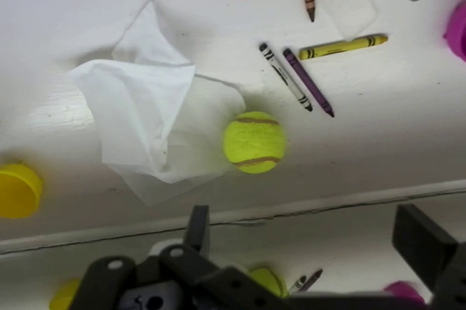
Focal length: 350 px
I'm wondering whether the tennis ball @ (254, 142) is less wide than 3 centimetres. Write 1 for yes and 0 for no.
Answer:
0
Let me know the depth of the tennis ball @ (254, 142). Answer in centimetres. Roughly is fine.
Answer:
33
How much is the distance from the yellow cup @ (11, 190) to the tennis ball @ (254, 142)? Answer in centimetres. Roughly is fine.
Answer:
27
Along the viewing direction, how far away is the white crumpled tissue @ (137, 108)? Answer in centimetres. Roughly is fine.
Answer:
36
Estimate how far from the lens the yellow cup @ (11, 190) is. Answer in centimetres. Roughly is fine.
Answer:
38
